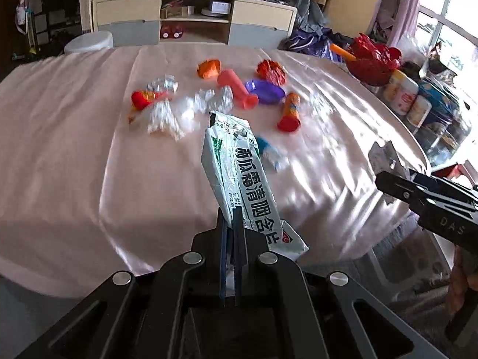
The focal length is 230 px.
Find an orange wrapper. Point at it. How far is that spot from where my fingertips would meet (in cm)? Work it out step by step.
Where the fingertips would meet: pixel (230, 216), depth ≈ 13.1 cm
Orange wrapper: pixel (208, 69), depth ≈ 42.8 cm
Forward = object depth - fingertip depth = 42.8 - 13.1 = 29.7 cm
Right of the fingertips ≈ -4.4 cm
Down from the fingertips ≈ -20.8 cm
Distance = √(forward² + right² + down²) = √(29.7² + (-4.4)² + (-20.8)²) = 36.5 cm
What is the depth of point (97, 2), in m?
1.072
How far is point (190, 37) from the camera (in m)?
1.545
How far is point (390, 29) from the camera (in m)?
1.429
